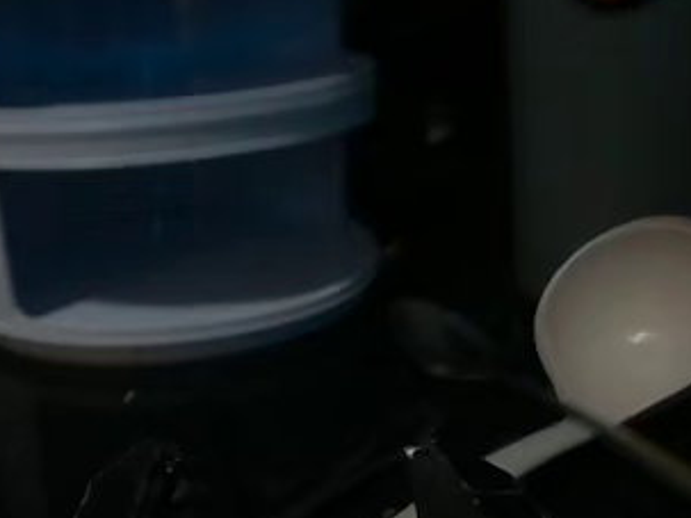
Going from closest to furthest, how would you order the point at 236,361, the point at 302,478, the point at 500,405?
the point at 302,478 → the point at 500,405 → the point at 236,361

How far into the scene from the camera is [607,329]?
36.2cm

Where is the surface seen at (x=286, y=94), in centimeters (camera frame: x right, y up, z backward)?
(-2.7, 7.0, -40.8)

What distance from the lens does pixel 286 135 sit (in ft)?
1.343

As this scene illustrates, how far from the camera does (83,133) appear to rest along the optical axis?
1.266 feet

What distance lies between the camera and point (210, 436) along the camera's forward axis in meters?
0.348

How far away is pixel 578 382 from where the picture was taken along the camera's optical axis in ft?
1.142

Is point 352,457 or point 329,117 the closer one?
point 352,457

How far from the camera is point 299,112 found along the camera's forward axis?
412 mm

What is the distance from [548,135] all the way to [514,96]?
2.7 centimetres

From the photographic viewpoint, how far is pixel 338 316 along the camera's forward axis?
1.511 ft

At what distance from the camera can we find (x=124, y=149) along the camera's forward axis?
1.280 ft

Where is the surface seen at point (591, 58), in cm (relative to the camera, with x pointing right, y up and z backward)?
(10.0, 8.2, -41.3)

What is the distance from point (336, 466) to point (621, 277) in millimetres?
132

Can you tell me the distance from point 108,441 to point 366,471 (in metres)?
0.105

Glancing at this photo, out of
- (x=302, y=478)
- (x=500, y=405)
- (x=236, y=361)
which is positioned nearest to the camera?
(x=302, y=478)

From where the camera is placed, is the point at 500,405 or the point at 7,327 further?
the point at 7,327

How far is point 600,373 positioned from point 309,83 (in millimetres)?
174

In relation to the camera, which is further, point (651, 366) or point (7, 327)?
point (7, 327)

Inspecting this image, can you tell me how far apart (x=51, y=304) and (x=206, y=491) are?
170 millimetres

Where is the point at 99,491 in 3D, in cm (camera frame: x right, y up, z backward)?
(-2.6, -2.4, -9.3)

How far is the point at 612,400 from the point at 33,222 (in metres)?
0.266

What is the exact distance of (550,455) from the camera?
31.1cm
